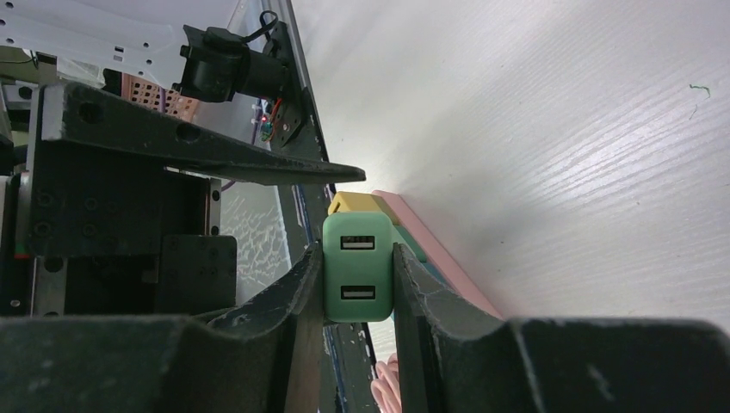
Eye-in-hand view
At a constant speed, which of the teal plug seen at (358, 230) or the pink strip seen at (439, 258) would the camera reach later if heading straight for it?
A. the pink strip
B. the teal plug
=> A
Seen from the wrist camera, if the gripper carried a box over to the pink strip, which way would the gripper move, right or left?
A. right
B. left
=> A
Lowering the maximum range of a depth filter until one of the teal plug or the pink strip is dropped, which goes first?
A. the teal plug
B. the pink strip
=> B
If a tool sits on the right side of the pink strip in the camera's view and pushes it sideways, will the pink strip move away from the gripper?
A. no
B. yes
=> A
